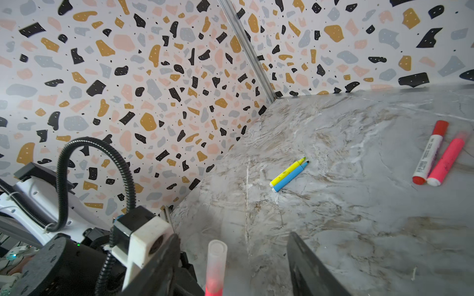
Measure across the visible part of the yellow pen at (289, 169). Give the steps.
Physical size ≈ 12.4 cm
Edges: (270, 185), (305, 157)
Apparent size = √((305 - 270)² + (185 - 157)²) = 45 px
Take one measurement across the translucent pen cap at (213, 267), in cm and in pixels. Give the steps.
Physical size ≈ 1.4 cm
Edges: (206, 267), (224, 268)
Apparent size = √((224 - 206)² + (268 - 267)²) = 18 px
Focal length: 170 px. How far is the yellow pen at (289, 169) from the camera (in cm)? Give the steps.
Distance from the camera = focal length · physical size / apparent size = 170 · 12.4 / 45 = 46.8 cm
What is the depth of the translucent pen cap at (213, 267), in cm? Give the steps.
Distance from the camera = focal length · physical size / apparent size = 170 · 1.4 / 18 = 13.2 cm
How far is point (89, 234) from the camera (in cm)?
27.2
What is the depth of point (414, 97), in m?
0.410
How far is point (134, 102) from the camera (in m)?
0.626
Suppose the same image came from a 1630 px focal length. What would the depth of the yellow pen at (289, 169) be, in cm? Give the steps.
Distance from the camera = focal length · physical size / apparent size = 1630 · 12.4 / 45 = 449.2 cm
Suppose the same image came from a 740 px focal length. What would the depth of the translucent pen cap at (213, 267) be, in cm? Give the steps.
Distance from the camera = focal length · physical size / apparent size = 740 · 1.4 / 18 = 57.6 cm
